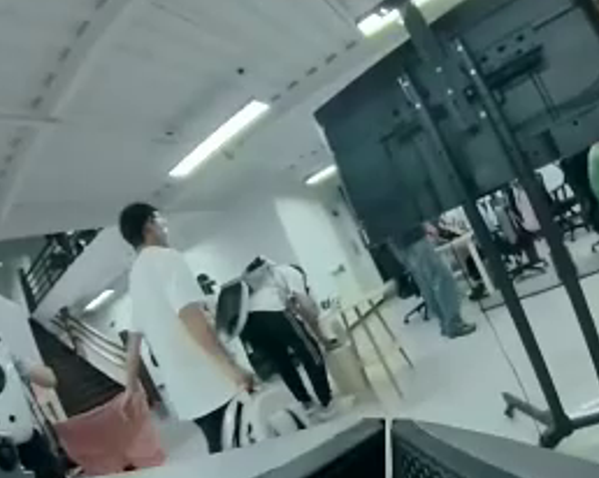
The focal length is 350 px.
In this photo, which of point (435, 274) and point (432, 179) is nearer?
point (432, 179)

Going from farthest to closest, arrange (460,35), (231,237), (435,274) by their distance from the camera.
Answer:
(231,237)
(435,274)
(460,35)

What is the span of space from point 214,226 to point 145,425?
3.607 meters

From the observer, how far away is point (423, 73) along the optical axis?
132.4 cm

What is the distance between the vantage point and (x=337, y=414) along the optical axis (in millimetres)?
2982

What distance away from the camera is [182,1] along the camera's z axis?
2535 millimetres

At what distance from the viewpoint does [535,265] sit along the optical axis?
3.808 metres

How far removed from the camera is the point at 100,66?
2.834 metres

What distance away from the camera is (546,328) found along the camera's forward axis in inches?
92.40

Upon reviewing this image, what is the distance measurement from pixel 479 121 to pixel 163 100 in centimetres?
341.3

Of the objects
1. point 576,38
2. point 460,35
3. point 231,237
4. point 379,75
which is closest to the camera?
point 576,38

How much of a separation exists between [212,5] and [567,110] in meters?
2.809

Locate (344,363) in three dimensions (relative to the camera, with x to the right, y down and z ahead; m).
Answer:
(0.402, 1.190, 3.277)

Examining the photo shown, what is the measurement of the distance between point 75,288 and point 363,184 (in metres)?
6.289

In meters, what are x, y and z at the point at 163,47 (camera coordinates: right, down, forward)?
(-1.252, -1.661, 2.942)

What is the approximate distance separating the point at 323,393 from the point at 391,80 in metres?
2.825

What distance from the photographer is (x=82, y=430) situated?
2341 millimetres

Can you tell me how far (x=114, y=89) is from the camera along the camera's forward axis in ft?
10.484

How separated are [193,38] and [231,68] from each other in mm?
645

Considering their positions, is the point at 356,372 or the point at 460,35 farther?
the point at 356,372

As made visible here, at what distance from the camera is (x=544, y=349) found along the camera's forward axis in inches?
82.09

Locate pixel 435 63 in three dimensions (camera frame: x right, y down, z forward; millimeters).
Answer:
(490, -674, 1193)

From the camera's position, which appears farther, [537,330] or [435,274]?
[435,274]
